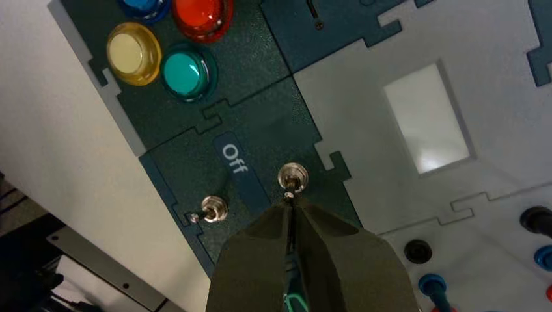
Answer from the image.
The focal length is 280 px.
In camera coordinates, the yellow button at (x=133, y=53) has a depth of 14.6 cm.
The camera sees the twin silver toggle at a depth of 16.7 cm.
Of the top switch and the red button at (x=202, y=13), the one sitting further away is the top switch.
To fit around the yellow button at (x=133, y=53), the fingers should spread 2.9 cm.
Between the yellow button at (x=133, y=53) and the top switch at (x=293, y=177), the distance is 10.8 cm.
